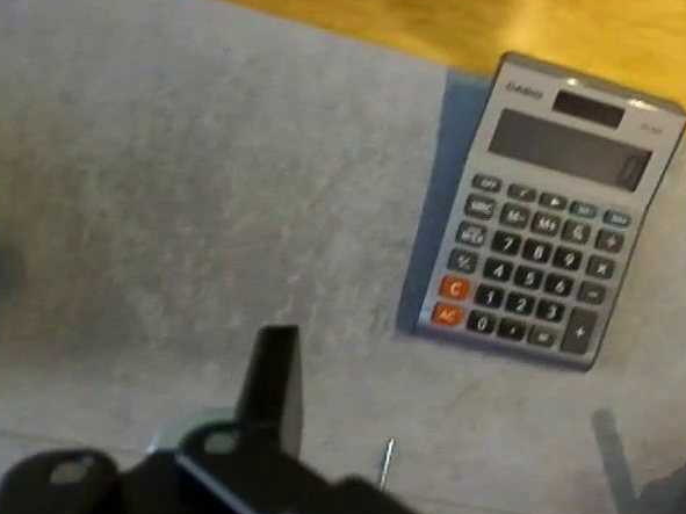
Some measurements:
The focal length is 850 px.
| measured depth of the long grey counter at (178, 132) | 16 inches |
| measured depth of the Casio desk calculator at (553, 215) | 17 inches |
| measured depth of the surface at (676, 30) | 19 inches |
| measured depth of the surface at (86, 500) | 4 inches |
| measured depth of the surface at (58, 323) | 16 inches |
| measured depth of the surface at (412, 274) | 17 inches |
